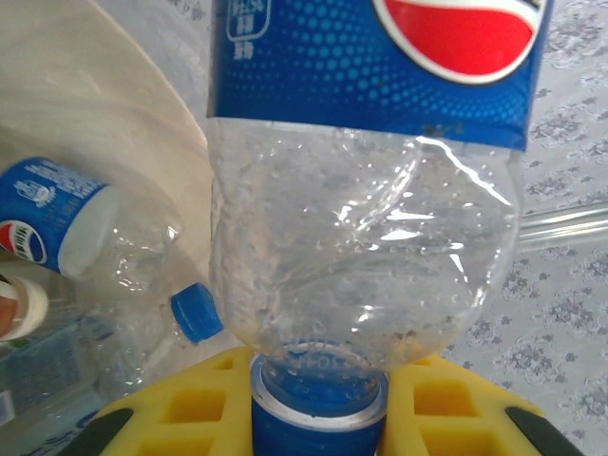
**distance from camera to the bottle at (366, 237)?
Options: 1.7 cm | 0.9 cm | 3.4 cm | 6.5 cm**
6.5 cm

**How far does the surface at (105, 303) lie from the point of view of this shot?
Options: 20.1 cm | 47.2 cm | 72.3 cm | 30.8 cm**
20.1 cm

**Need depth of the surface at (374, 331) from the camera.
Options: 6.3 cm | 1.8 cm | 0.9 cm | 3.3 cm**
6.3 cm

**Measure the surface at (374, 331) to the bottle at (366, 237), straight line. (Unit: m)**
0.016 m

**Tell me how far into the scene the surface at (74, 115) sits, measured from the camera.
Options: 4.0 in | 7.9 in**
7.9 in

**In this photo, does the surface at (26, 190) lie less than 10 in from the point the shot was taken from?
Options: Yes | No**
Yes

